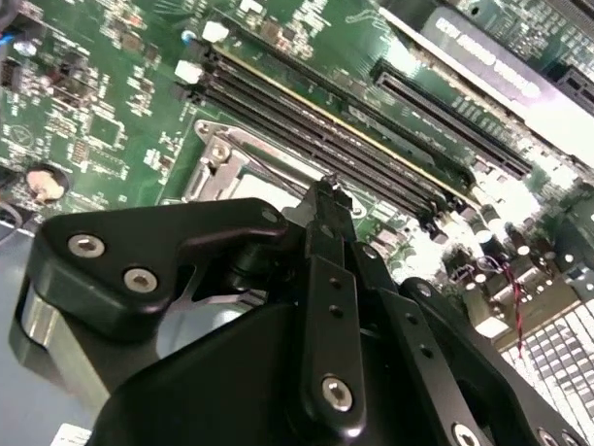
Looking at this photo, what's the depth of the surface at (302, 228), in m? 0.126m, roughly.
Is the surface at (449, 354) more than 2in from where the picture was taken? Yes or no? yes
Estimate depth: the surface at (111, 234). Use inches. I'd say 3.1in.
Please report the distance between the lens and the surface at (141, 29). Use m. It's roughly 0.169m from the lens.
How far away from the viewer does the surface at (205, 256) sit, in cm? 9.5cm from the camera.
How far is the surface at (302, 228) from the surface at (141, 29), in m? My estimate is 0.121m.
